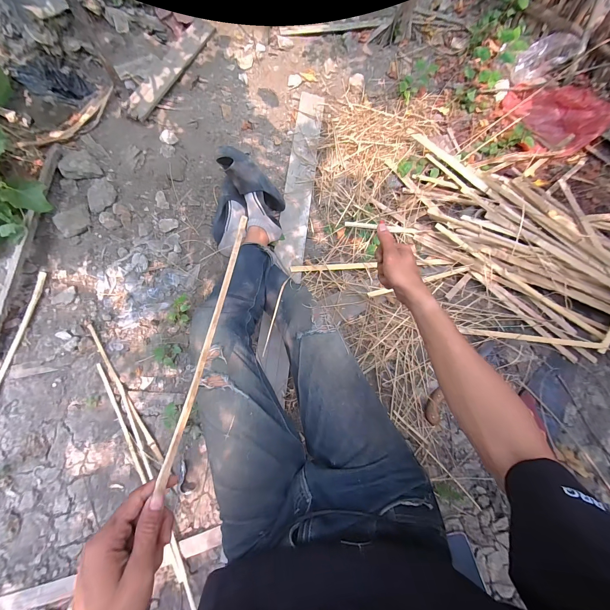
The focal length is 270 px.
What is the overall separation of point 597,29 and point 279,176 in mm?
1328

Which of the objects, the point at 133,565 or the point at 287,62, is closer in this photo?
the point at 133,565

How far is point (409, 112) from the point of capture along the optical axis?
1158 mm

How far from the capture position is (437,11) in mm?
1301

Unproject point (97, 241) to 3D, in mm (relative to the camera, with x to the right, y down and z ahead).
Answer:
(-735, -224, 971)

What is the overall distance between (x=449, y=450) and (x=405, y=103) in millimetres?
1331

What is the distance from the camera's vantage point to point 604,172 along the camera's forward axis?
1016 millimetres

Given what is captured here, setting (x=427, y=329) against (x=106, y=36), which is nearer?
(x=427, y=329)

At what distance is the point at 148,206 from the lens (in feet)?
3.297

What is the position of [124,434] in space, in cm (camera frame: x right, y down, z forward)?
(-50.5, 36.3, 76.7)

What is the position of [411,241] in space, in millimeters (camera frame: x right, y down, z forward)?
(372, -220, 954)

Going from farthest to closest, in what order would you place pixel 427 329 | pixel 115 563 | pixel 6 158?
pixel 6 158, pixel 427 329, pixel 115 563

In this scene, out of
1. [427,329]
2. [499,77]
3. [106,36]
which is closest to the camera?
[427,329]

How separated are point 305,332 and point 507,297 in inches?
27.20

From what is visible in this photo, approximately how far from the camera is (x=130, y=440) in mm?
760

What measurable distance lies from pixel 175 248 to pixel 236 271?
1.408 feet

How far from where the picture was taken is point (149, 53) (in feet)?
3.536

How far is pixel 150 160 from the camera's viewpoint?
1.037 metres

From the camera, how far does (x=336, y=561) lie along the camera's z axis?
0.349 meters

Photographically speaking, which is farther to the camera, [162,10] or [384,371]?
[162,10]

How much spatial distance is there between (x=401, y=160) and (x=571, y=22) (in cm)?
90.1

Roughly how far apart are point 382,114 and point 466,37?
0.609 metres

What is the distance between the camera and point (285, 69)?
119.5 cm
